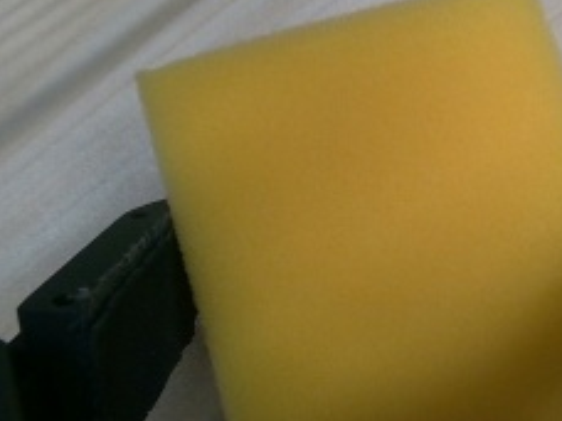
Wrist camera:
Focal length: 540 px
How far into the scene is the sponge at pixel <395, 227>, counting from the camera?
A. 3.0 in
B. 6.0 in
A
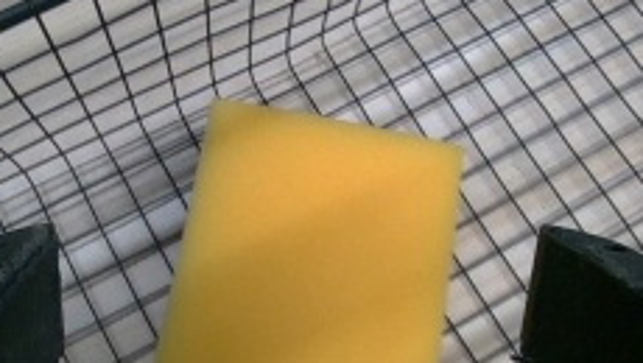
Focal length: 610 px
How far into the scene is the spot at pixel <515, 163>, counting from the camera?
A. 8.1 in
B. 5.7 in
A
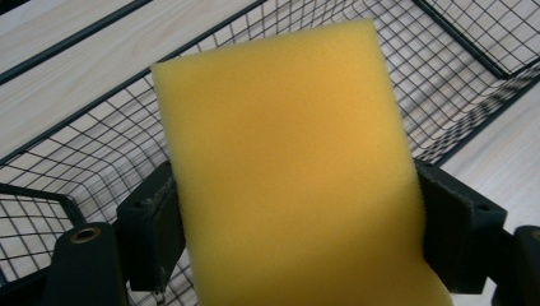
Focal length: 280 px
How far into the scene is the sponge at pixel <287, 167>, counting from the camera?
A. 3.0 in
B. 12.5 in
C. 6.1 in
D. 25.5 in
A
